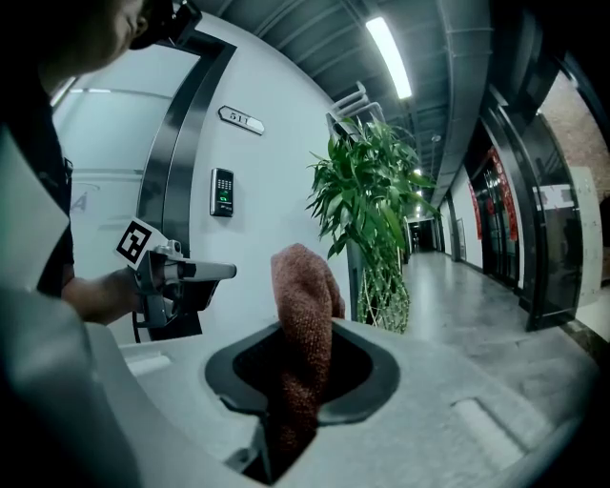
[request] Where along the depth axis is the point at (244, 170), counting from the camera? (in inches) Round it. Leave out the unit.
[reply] 23
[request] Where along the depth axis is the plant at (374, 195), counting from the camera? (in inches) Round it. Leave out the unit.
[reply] 22
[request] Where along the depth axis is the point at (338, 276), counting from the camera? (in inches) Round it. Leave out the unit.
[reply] 43
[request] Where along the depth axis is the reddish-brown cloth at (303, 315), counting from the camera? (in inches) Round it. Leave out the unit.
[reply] 3
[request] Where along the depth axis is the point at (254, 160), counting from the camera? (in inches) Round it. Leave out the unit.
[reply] 24
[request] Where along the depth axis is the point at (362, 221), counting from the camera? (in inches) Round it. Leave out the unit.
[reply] 20
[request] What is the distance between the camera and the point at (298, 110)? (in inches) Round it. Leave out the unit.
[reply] 36
